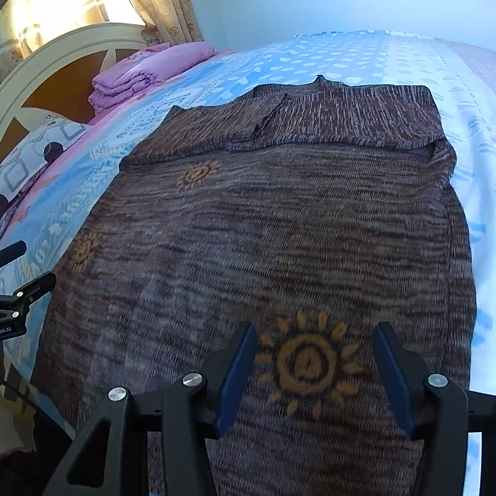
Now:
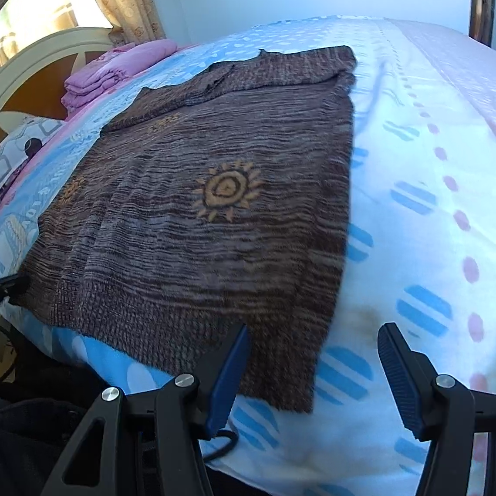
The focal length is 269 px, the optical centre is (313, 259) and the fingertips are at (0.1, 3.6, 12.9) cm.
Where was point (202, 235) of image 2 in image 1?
[278, 432]
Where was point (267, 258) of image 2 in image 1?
[368, 480]
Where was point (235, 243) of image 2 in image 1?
[325, 452]
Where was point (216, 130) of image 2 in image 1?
[277, 228]
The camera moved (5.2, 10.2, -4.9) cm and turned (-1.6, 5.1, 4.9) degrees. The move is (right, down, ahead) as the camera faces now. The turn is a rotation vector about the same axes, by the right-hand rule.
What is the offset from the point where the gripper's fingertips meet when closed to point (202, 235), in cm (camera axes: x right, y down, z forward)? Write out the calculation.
Same point in image 1: (278, 432)
Lens distortion: too large to triangulate
Depth by eye ~ 16.5 cm
Right of the camera ~ -7.3 cm
Down from the camera ~ -1.6 cm
From the fingertips = (right, down, depth) - fingertips = (-7.3, -1.6, 16.5) - (0.1, 3.6, 12.9) = (-7.4, -5.2, 3.6) cm
Between the fingers? no
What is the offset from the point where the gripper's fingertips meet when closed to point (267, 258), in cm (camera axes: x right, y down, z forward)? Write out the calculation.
Same point in image 1: (368, 480)
Lens distortion: too large to triangulate
Depth by eye ~ 15.0 cm
Right of the camera = (x - centre x) * depth / focal length = (267 - 313) * 15.0 / 269 = -2.6 cm
Down from the camera = (y - centre y) * depth / focal length = (258 - 259) * 15.0 / 269 = -0.1 cm
From the fingertips = (right, down, depth) - fingertips = (-2.6, -0.1, 15.0) - (0.1, 3.6, 12.9) = (-2.7, -3.7, 2.1) cm
Between the fingers? no
